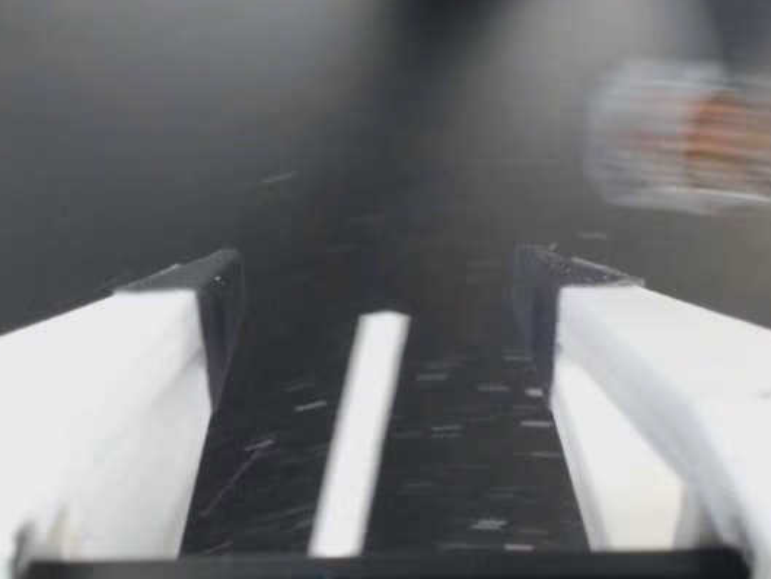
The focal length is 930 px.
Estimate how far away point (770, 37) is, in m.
0.496
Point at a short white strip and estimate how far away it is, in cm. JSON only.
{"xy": [351, 468], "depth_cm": 28.8}
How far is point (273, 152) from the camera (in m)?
0.364
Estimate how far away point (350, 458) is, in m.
0.290
